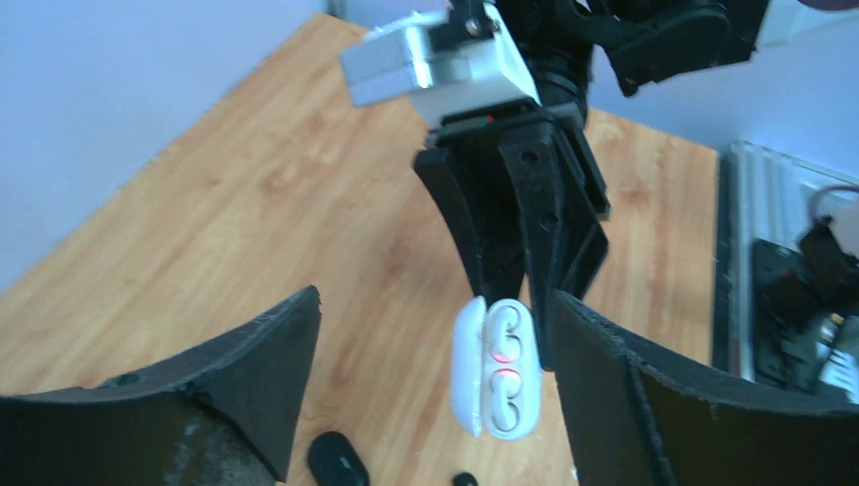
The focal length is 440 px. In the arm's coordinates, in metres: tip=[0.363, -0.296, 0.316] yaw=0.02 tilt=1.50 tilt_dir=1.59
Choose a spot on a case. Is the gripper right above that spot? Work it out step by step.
Case: pixel (494, 370)
Spot straight below the gripper: (414, 457)
Offset right in the image ≈ 0.033 m
Offset up in the image ≈ 0.000 m
Image right, in the arm's axes = (cos(yaw), sin(yaw)) = (cos(0.02), sin(0.02)) = (1.000, 0.020)
Image up, in the arm's axes = (-sin(yaw), cos(yaw)) = (-0.020, 1.000)
Move = offset right × image right + offset up × image up = 0.033 × (1.000, 0.020) + 0.000 × (-0.020, 1.000) = (0.033, 0.001) m
Goal = tip + move = (0.363, -0.296) + (0.033, 0.001) = (0.396, -0.295) m
Length of the move = √(0.033² + 0.001²) = 0.033 m
Lined up (within 0.02 m)? 0.033 ≥ 0.02, so no
